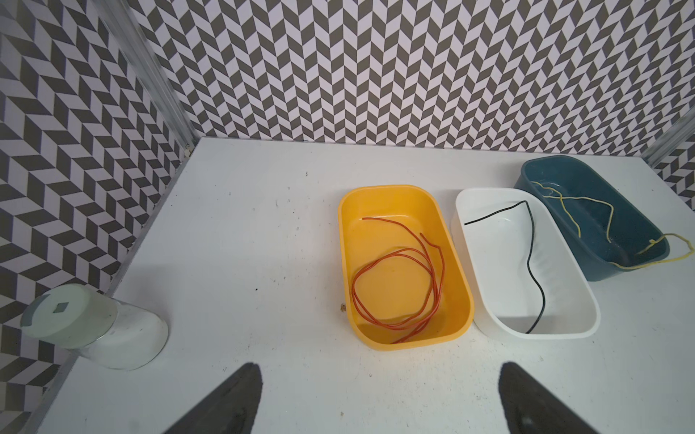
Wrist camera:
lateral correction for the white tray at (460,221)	right
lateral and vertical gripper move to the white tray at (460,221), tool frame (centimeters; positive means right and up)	(14.7, -6.9)
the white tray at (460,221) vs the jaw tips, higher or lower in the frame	higher
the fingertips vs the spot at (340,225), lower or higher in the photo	lower
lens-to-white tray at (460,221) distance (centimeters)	39.5
